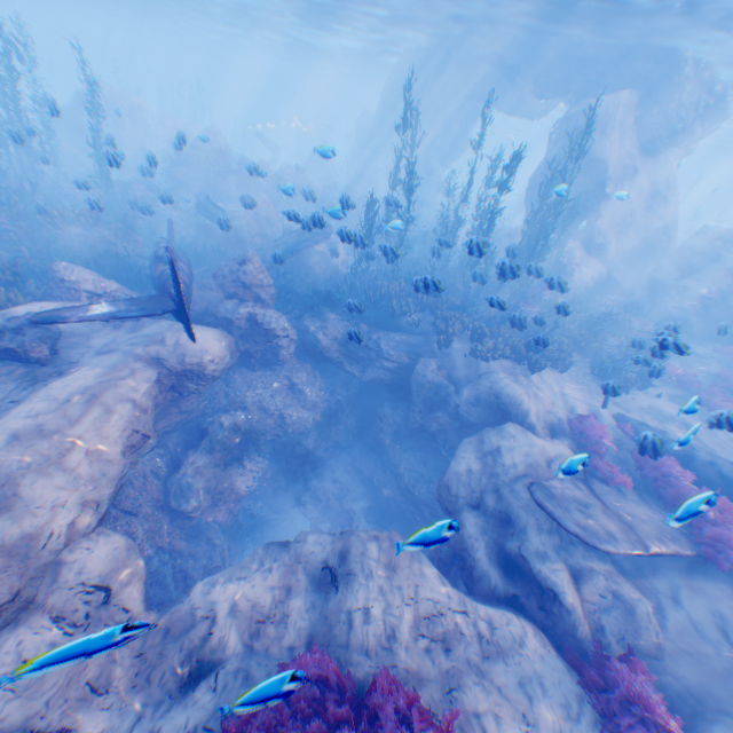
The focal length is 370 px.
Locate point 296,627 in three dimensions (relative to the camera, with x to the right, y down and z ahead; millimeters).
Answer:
(-1201, 4443, 6250)

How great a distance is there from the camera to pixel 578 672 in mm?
6035

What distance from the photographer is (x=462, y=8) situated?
64.0 ft

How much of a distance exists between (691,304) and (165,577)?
2445 centimetres

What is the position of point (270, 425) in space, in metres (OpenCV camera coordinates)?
(-3.28, 2.02, 12.57)

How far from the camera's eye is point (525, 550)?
755 centimetres

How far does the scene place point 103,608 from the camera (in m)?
5.46

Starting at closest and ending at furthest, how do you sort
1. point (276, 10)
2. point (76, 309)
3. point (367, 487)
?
point (76, 309), point (367, 487), point (276, 10)

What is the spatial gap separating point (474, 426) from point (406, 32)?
1142 inches

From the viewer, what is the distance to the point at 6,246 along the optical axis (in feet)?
44.2

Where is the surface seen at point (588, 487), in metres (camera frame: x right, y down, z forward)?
(5.01, 2.73, 8.29)

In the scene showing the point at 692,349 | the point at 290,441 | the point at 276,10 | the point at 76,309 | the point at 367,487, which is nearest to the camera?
the point at 76,309

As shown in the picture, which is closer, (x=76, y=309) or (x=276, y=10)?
(x=76, y=309)

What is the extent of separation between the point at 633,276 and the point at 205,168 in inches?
1089

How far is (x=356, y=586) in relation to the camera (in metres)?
6.55

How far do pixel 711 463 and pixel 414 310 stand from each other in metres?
9.87

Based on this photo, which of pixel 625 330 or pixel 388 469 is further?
pixel 625 330

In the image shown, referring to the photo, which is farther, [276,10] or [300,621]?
[276,10]

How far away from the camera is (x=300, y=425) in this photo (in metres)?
13.2

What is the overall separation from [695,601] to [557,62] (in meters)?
27.0

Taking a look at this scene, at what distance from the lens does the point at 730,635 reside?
641cm

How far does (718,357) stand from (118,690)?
22826 millimetres

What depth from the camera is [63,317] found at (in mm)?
7184
